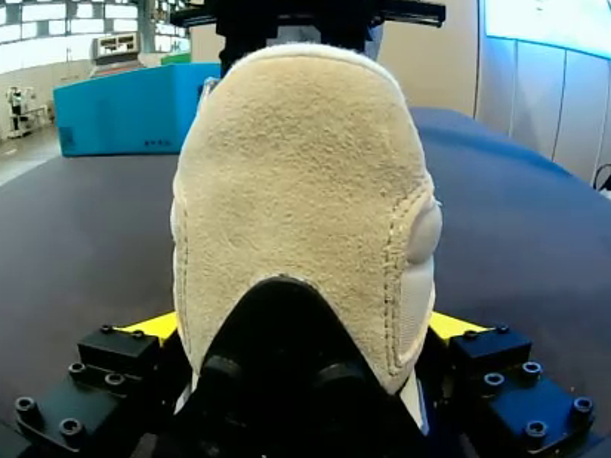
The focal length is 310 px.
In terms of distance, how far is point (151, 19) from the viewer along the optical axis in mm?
4526

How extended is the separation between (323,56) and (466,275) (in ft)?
0.571

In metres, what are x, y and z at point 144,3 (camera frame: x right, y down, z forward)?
(-3.235, -4.328, 4.350)

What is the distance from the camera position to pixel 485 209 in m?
0.273

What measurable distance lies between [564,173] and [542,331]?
1.310ft

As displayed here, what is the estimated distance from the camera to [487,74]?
1.700m

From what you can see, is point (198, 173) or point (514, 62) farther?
point (514, 62)

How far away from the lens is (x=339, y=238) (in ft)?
0.246

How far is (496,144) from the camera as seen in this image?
0.521 metres

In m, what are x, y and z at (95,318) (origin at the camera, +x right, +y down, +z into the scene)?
(-0.123, 0.057, 0.149)

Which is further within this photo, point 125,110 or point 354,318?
point 125,110

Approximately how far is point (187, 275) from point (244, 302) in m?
0.020

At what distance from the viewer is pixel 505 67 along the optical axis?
1617 mm

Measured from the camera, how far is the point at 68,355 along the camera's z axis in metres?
0.122

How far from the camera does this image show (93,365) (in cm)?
7.2

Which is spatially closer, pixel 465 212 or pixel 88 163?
pixel 465 212

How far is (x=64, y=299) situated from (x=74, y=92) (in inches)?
17.78

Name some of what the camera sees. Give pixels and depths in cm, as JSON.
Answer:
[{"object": "shoe", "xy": [302, 172], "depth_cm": 7.4}]
